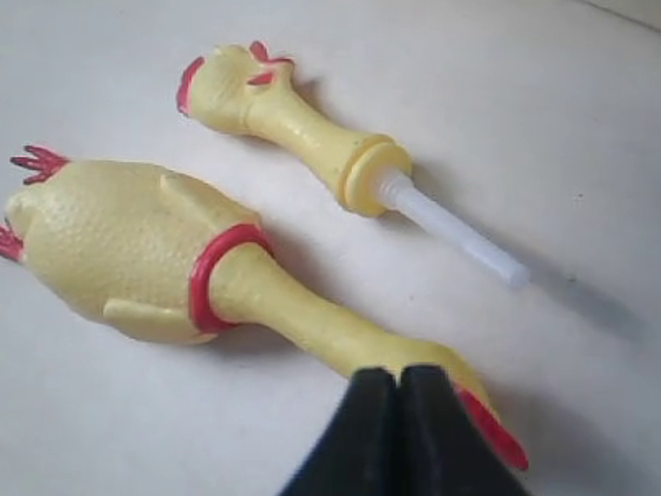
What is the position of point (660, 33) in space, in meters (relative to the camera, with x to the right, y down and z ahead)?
(0.149, -0.097, 0.353)

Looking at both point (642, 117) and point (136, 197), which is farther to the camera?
point (136, 197)

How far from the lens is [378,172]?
373mm

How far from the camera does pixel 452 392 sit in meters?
0.108

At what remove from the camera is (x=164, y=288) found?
37.8 centimetres

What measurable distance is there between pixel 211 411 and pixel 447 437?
33.4 centimetres

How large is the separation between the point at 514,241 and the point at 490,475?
282mm

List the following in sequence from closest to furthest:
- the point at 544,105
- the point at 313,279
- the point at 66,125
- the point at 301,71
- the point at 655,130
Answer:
the point at 655,130 < the point at 544,105 < the point at 313,279 < the point at 301,71 < the point at 66,125

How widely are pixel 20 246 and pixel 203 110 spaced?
158 mm

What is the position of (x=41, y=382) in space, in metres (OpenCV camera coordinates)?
(-0.162, 0.075, 0.480)

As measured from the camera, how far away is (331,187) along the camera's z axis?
1.263 feet

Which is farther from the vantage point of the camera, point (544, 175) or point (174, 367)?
point (174, 367)

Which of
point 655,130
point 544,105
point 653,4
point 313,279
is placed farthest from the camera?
point 313,279

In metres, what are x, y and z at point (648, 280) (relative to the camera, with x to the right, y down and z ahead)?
(0.131, 0.014, 0.324)

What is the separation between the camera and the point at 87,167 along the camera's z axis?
39.5cm

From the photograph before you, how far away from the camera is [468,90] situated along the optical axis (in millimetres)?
395

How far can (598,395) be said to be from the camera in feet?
1.053

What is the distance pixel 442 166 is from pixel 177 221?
0.420 feet

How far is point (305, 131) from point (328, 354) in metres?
0.121

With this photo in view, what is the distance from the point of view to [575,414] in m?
0.323

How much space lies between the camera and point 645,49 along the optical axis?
0.354 m

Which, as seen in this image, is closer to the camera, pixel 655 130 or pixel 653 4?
pixel 653 4

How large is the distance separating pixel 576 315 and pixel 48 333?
310 mm
